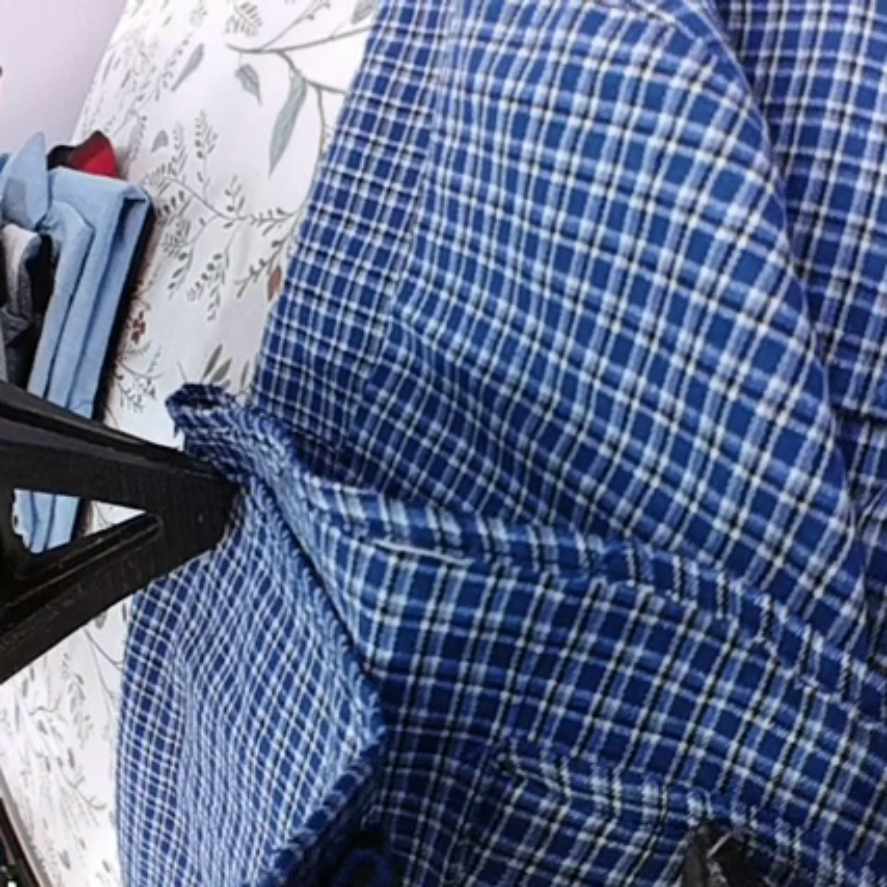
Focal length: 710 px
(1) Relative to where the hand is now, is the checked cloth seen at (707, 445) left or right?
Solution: Right
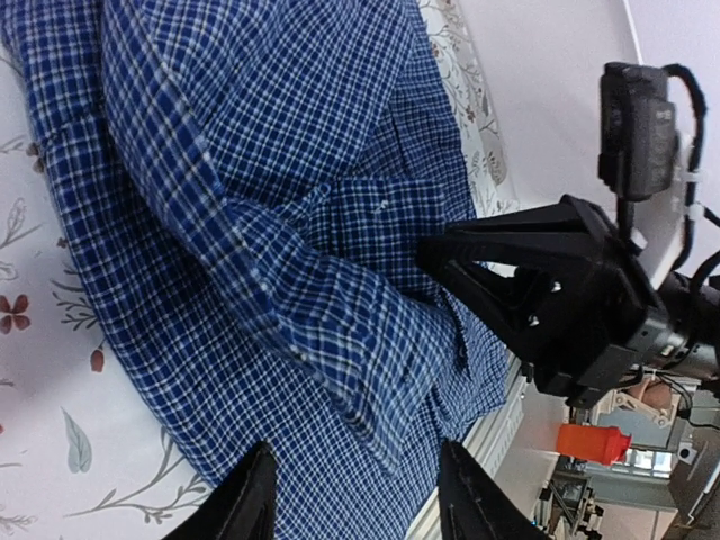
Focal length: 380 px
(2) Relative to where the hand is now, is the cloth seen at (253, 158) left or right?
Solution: Left
